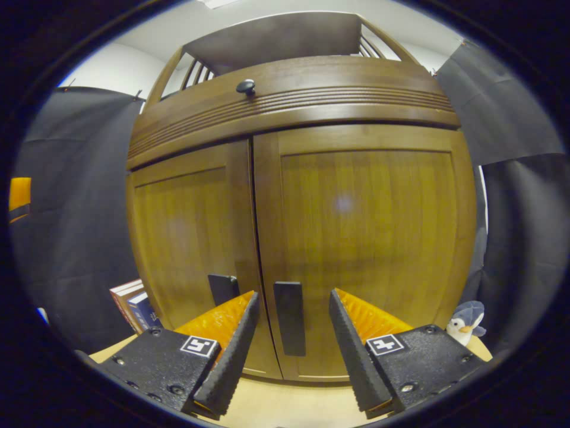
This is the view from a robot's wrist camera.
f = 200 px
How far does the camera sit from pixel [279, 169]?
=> 0.213 metres
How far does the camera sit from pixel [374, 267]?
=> 0.197 metres
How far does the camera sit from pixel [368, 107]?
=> 0.175 metres
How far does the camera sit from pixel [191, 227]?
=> 0.252 metres
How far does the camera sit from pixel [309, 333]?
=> 0.228 metres
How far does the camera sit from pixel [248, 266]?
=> 0.236 metres
